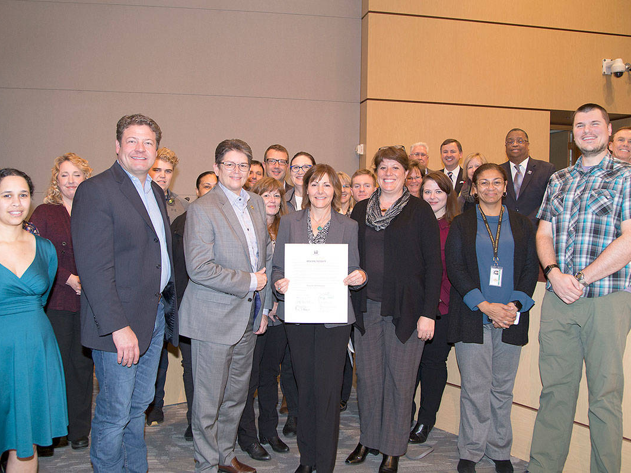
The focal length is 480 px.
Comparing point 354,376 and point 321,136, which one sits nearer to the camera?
point 354,376

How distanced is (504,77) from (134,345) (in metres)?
6.75

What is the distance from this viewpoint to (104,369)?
2223 millimetres

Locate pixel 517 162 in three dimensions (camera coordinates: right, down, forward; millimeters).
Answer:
(1927, -711, 4665)

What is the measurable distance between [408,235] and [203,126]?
468 centimetres

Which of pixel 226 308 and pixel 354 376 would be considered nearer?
pixel 226 308

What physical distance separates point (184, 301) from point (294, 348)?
0.67 m

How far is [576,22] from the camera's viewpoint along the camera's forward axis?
736 centimetres

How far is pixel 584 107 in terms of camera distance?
2.64 metres

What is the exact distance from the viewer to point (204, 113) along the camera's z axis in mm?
6695

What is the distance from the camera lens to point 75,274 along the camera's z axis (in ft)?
10.1

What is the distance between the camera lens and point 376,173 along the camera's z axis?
2.99 meters

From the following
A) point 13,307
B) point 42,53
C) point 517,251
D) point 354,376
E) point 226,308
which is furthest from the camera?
point 42,53

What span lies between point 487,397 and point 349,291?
1.10m

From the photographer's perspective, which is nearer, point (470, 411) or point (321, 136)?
point (470, 411)

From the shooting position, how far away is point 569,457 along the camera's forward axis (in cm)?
296

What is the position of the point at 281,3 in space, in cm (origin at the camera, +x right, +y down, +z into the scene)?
(-49, -332, 686)

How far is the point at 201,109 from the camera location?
669cm

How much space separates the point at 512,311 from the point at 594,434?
732 mm

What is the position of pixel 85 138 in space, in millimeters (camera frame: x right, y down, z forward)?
(-3130, -1328, 6468)

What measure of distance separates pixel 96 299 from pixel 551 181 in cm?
255

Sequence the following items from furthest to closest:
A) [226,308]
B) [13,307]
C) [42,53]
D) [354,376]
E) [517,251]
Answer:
[42,53], [354,376], [517,251], [226,308], [13,307]

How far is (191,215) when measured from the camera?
8.18 ft
